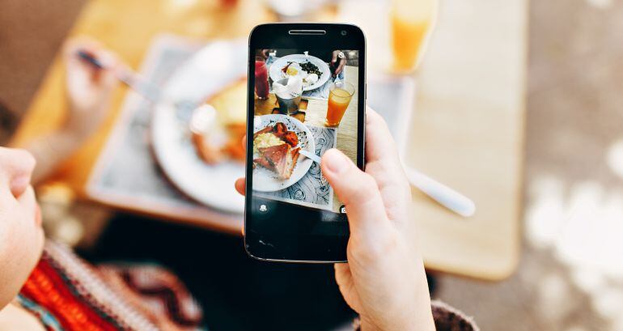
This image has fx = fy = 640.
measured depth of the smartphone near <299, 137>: 15.1 inches
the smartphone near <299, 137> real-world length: 5.6 inches
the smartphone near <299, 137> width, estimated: 2.7 inches
